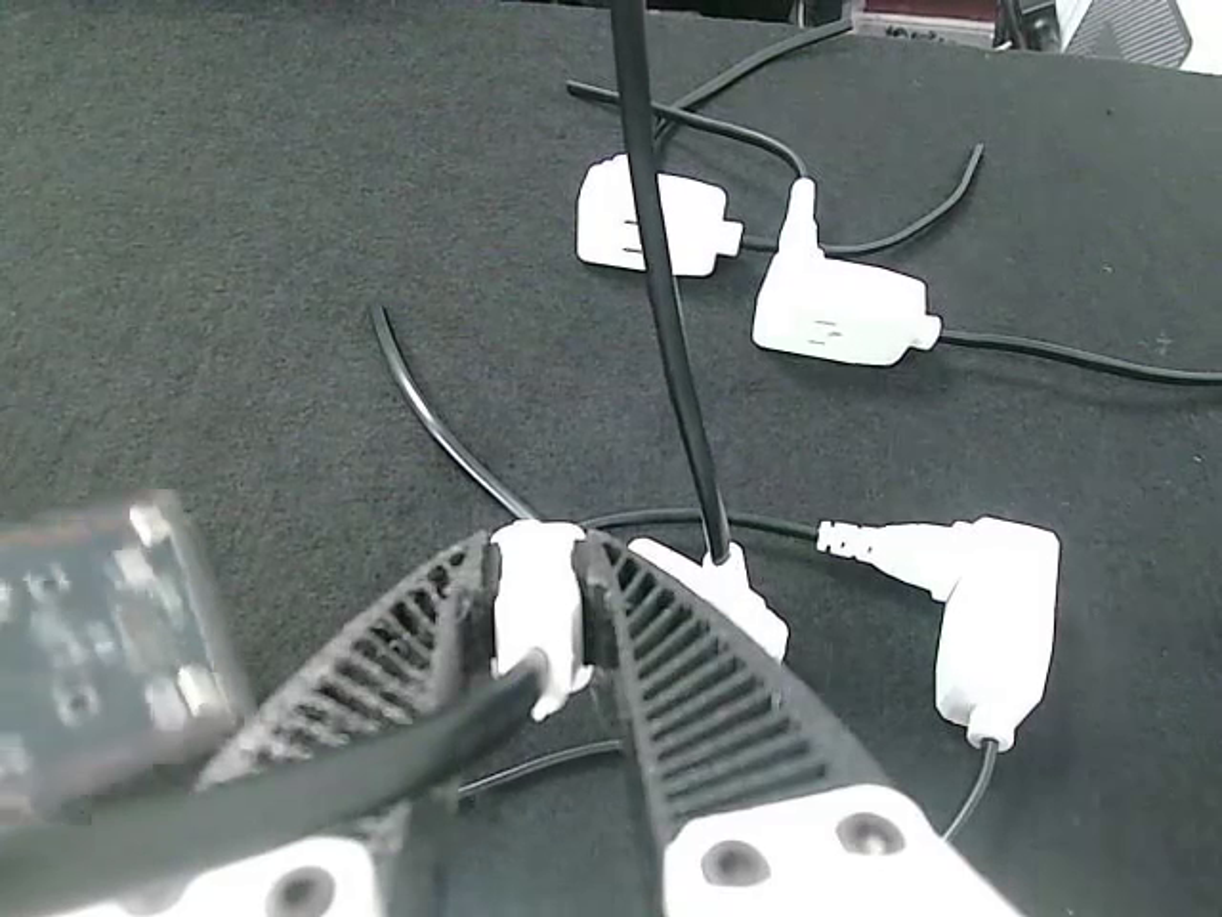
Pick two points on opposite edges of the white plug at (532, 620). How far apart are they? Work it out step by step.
True size ≈ 1.2 cm
Endpoints: (493, 620), (583, 620)
Size in pixels = 583 - 493 = 90 px
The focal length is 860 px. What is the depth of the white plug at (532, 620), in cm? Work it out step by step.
Depth = focal length · true size / size in pixels = 860 · 1.2 / 90 = 11.5 cm
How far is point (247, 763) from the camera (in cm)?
8.9
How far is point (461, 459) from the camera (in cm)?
25.2
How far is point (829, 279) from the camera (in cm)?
25.9
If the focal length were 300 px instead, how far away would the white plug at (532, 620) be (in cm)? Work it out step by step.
Depth = focal length · true size / size in pixels = 300 · 1.2 / 90 = 4.0 cm
